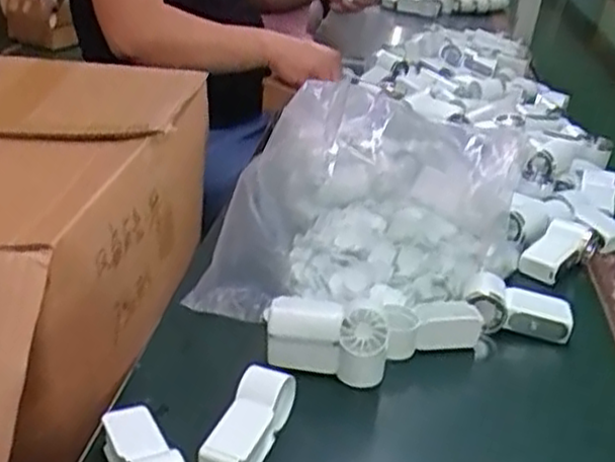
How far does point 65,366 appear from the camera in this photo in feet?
1.655

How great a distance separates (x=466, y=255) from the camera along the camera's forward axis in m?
0.731

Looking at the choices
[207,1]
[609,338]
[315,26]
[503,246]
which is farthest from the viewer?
[315,26]

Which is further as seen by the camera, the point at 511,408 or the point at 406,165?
the point at 406,165

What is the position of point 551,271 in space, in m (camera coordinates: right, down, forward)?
(0.235, 0.038, 0.749)

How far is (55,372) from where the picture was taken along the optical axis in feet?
1.648

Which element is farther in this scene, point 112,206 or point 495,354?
point 495,354

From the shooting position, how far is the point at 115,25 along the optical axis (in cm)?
107.1

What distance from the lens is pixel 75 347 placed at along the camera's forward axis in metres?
0.509

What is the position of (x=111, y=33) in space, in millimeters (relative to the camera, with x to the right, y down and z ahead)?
(-278, -279, 1073)

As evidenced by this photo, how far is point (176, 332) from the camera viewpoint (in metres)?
0.631

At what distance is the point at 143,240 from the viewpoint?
23.35 inches

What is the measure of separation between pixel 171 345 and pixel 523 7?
0.822 meters

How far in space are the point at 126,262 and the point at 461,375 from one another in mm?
292

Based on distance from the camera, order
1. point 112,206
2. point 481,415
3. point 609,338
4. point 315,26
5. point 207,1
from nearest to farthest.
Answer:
point 112,206, point 481,415, point 609,338, point 207,1, point 315,26

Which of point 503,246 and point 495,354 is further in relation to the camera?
point 503,246

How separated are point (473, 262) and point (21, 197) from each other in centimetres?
41.9

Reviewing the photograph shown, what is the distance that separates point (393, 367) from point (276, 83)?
0.544 m

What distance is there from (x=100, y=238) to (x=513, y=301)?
14.01 inches

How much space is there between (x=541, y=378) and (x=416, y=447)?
5.92 inches

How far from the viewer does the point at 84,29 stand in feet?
3.784

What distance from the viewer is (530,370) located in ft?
2.189

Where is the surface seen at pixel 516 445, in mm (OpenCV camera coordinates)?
(157, 161, 585)
